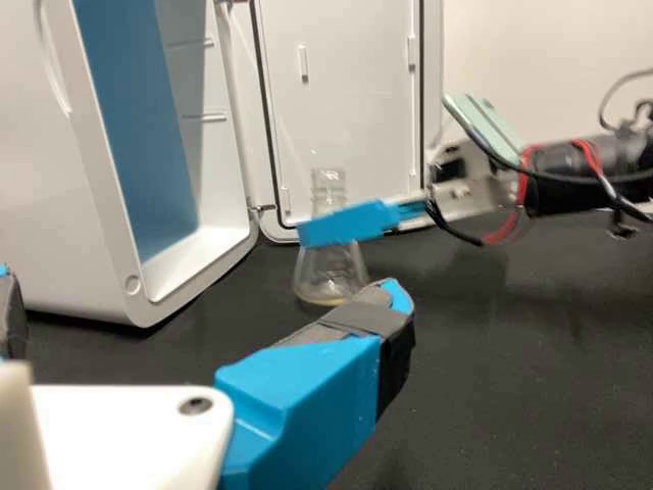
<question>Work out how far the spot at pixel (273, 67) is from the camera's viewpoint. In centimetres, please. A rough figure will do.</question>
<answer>57 cm.</answer>
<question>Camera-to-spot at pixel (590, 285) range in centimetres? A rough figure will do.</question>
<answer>47 cm.</answer>
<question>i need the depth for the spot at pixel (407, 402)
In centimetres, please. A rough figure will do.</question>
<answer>33 cm.</answer>
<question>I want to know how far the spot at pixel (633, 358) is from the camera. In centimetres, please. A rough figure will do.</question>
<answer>36 cm.</answer>
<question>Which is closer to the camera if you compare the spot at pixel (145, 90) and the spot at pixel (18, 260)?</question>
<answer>The spot at pixel (18, 260).</answer>
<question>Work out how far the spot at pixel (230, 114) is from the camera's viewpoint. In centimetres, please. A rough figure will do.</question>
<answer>58 cm.</answer>
